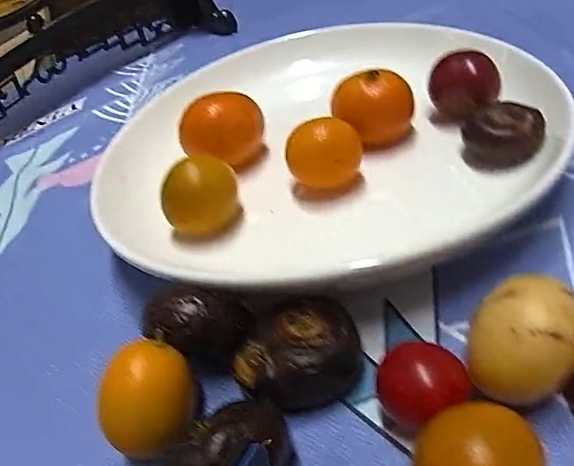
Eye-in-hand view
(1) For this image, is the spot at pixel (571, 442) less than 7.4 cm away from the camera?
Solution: No.
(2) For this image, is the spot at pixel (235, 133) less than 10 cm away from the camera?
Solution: No.
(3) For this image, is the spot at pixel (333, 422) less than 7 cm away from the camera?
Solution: No.
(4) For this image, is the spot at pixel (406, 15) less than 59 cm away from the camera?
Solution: Yes.
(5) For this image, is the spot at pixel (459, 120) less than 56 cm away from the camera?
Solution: Yes.
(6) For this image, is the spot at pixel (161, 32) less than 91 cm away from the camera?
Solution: Yes.
